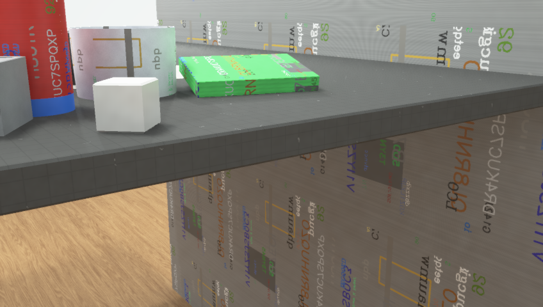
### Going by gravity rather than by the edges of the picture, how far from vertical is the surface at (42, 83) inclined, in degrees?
0°.

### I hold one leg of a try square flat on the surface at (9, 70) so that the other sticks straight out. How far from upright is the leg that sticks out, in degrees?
90°.

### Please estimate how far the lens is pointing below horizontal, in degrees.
15°.

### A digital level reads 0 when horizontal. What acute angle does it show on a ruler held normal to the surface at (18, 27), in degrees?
0°.

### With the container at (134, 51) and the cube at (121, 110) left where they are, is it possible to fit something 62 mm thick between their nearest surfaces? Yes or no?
Yes.

